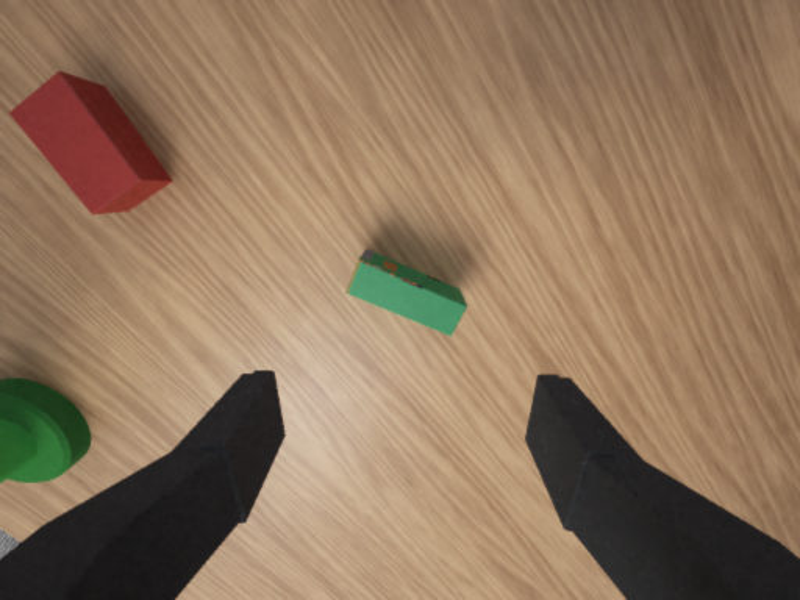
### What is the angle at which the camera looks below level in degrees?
70

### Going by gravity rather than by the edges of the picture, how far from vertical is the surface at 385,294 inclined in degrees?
90

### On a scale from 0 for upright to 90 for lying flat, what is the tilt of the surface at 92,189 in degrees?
90

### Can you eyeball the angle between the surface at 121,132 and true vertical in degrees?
0

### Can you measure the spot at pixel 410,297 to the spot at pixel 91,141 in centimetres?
18.8

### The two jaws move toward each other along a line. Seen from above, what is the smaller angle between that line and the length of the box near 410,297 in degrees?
23

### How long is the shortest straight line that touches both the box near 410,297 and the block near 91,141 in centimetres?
12.5

